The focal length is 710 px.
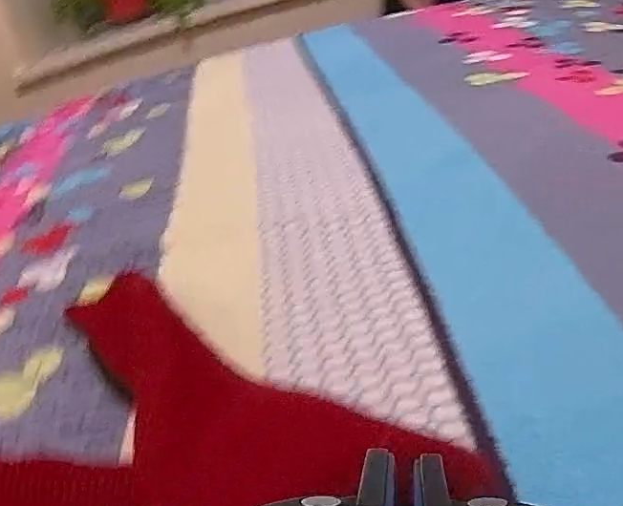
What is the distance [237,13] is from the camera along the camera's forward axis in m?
1.866

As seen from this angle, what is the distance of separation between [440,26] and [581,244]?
85.3 cm

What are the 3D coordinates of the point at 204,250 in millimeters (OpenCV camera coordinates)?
(-95, -3, 628)

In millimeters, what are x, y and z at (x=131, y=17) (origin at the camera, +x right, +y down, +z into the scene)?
(-549, -701, 2020)

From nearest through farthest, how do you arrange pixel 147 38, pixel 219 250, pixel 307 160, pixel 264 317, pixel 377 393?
pixel 377 393 < pixel 264 317 < pixel 219 250 < pixel 307 160 < pixel 147 38

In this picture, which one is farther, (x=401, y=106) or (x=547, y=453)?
(x=401, y=106)

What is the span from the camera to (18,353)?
1.796ft

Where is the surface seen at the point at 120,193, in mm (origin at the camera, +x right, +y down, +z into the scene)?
(-225, -71, 823)

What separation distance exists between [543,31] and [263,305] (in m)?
0.797

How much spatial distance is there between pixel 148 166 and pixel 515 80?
1.558 feet

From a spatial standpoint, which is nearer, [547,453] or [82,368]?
[547,453]

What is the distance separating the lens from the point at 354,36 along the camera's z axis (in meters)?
1.299

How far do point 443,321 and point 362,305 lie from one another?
63 mm

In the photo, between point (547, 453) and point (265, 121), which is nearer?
point (547, 453)

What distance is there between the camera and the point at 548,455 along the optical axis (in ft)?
1.051

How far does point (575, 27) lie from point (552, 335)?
2.722 feet

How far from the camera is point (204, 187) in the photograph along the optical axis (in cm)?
76.5

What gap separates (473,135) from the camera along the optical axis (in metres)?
0.723

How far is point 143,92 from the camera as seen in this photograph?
1.303 meters

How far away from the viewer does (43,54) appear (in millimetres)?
1992

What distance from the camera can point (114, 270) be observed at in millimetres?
637

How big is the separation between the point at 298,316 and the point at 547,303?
16.8 cm

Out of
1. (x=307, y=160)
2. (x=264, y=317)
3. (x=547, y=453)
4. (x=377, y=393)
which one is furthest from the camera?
(x=307, y=160)
